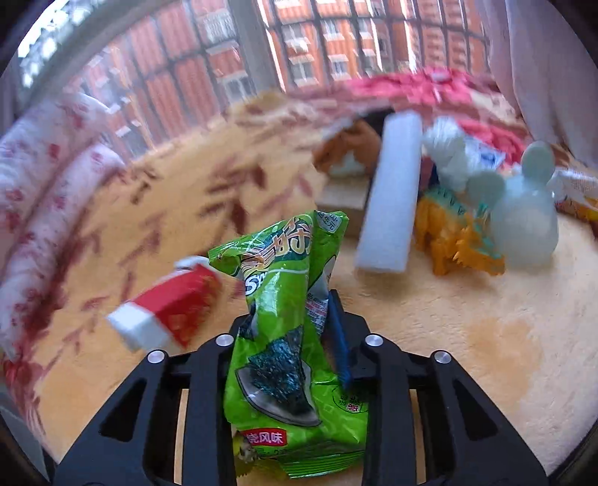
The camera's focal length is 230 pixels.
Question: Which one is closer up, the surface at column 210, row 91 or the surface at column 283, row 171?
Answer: The surface at column 283, row 171.

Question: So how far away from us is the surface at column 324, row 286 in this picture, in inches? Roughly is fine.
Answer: 4 inches.

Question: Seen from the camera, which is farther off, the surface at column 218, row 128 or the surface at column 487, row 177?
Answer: The surface at column 218, row 128.

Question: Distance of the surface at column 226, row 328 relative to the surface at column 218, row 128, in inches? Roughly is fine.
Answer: 16 inches.

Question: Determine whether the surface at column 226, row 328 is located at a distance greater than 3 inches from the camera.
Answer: Yep.

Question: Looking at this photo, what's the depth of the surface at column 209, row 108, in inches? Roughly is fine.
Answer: 22 inches.

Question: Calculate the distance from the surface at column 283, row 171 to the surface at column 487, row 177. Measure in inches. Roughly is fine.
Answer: 8 inches.

